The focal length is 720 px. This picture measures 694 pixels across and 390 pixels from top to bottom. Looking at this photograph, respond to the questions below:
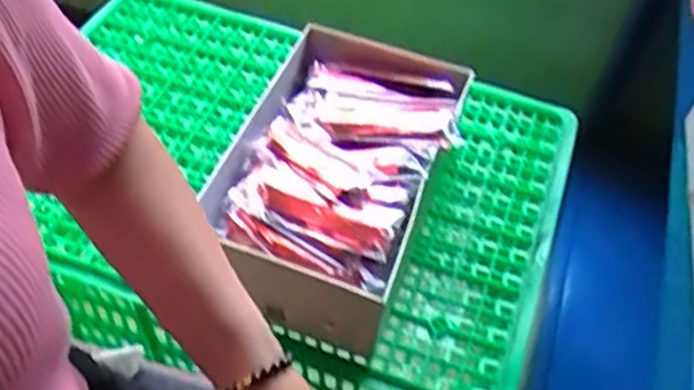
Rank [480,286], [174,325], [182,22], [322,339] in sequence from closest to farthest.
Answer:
[174,325], [322,339], [480,286], [182,22]

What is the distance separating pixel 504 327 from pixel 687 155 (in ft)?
0.797

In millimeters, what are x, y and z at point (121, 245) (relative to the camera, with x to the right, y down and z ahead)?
(-133, 29, 424)

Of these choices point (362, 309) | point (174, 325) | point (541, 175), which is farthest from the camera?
point (541, 175)

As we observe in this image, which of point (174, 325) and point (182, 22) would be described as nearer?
point (174, 325)

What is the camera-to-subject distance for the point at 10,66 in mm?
311

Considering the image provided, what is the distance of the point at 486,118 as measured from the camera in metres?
0.955

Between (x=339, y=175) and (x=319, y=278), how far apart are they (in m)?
0.134

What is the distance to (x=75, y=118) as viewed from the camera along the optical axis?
387 millimetres

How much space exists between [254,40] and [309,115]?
0.294 meters

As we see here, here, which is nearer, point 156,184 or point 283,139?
point 156,184

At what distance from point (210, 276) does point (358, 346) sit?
0.277 m

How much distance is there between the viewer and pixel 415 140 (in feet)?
2.368

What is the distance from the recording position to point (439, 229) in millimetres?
828

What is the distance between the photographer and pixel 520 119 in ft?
3.137

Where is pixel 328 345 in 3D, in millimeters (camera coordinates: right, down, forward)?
(-18, 145, 694)

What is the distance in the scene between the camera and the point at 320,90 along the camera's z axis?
0.806m

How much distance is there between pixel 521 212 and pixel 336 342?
285 mm

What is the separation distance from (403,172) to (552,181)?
26.8 cm

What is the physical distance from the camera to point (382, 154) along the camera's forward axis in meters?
0.715

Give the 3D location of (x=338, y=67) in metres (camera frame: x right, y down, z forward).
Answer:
(-0.010, -0.147, 0.833)

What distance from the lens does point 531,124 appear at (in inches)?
37.27

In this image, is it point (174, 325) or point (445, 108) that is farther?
point (445, 108)
